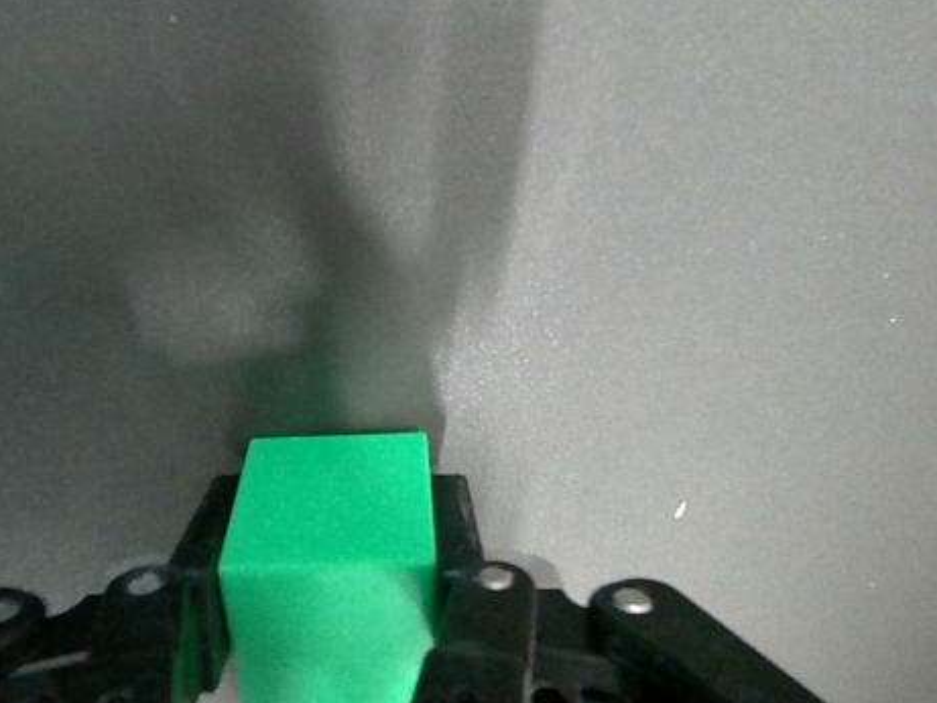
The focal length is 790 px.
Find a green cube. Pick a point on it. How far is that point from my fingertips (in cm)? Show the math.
Where the fingertips would meet: pixel (341, 554), depth ≈ 16.4 cm
Green cube: pixel (330, 576), depth ≈ 12.5 cm
Forward = object depth - fingertip depth = 12.5 - 16.4 = -3.9 cm
Right of the fingertips ≈ 0.1 cm
Down from the fingertips ≈ -1.1 cm
Straight-line distance = √(forward² + right² + down²) = √((-3.9)² + 0.1² + (-1.1)²) = 4.1 cm
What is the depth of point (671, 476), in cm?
17.9
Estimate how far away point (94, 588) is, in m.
0.171
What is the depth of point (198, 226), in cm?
13.2
